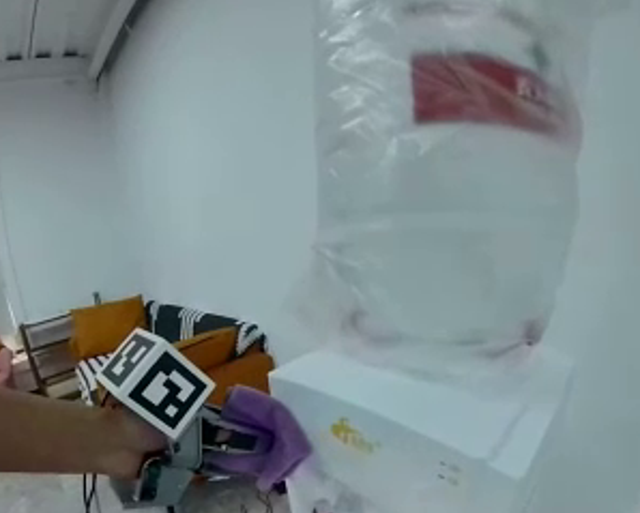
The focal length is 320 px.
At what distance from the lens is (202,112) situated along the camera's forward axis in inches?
58.74

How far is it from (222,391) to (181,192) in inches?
42.62

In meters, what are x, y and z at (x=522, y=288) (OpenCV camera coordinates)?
(0.179, 0.019, 0.260)

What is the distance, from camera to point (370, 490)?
24.7cm

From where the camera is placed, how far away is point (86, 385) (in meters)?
1.542

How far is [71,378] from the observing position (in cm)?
218.8

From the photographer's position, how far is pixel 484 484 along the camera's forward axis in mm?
166

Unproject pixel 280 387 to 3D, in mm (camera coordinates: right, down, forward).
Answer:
(-47, 142, 339)

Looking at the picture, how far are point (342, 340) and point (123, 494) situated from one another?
28.7 cm

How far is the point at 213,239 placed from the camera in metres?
1.524

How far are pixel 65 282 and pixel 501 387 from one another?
3.097 meters

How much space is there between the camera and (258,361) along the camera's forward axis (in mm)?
1277

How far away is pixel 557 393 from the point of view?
24.2 centimetres

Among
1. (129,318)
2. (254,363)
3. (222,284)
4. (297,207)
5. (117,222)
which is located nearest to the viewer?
(297,207)

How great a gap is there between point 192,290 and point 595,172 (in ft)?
5.881

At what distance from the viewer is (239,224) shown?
1.357 metres

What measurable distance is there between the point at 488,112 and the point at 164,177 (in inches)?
76.78

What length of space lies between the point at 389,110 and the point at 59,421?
36.2 centimetres

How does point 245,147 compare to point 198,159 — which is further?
point 198,159

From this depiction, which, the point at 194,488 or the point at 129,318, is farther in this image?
the point at 129,318

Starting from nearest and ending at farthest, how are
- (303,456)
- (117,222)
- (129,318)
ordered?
(303,456) → (129,318) → (117,222)

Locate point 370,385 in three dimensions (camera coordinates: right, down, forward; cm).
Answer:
(4.7, 11.9, 28.5)

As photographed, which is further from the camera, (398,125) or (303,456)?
(303,456)
